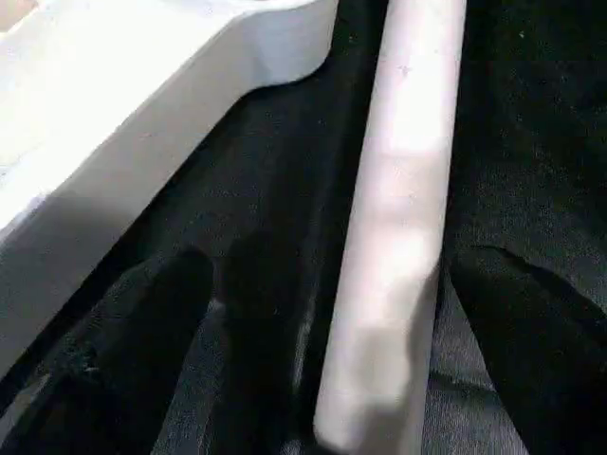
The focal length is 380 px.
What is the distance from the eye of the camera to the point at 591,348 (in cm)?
5.8

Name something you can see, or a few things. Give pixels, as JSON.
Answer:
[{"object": "loose leg", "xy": [398, 190]}]
